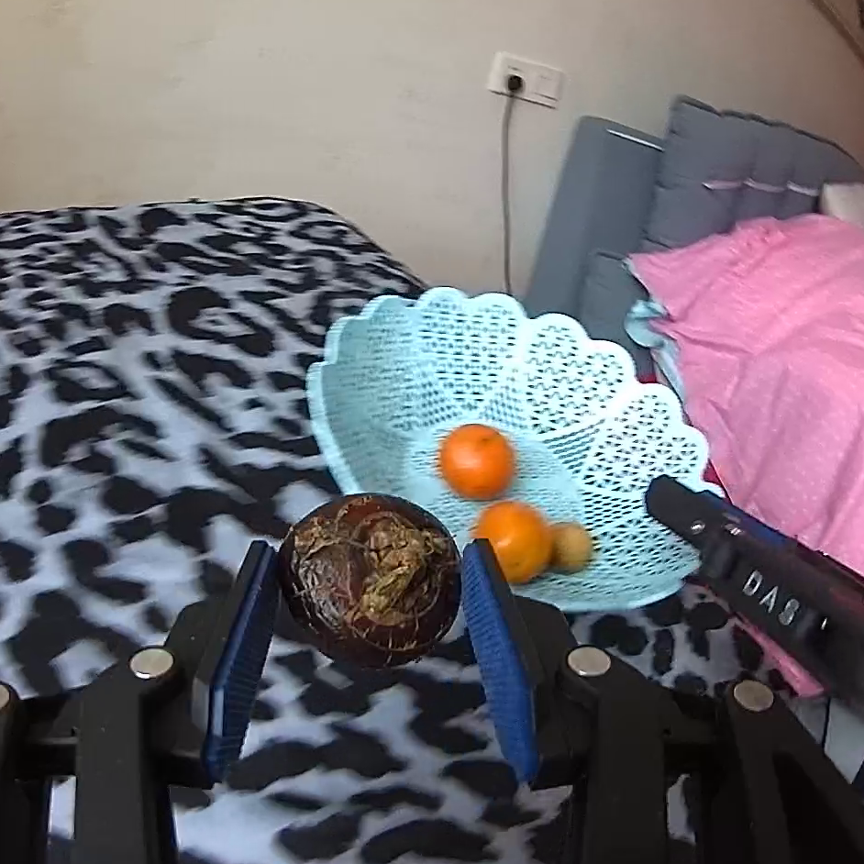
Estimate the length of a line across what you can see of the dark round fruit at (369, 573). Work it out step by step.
Physical size ≈ 3.8 cm
Edge pixels: (363, 493), (378, 667)
Size in pixels = √((378 − 363)² + (667 − 493)²) = 175 px
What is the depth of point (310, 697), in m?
0.191
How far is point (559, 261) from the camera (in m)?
1.244
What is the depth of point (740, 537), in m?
0.132
